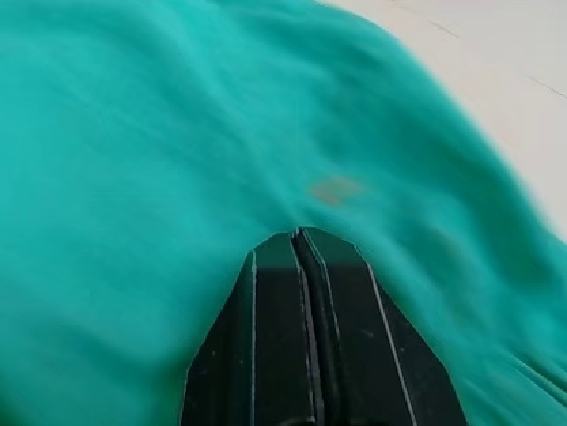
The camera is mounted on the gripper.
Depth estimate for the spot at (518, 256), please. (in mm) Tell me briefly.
I'd say 102mm.
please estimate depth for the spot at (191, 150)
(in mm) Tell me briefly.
Roughly 112mm.
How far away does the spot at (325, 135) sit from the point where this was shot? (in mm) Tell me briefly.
Maybe 123mm.
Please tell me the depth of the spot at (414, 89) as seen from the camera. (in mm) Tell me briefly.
Somewhere near 126mm.
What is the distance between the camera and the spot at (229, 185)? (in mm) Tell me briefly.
About 107mm from the camera.
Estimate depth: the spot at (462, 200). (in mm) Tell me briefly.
It's about 110mm away.
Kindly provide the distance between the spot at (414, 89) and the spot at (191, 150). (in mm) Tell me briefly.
About 55mm apart.
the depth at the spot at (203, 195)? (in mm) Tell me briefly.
105mm from the camera.
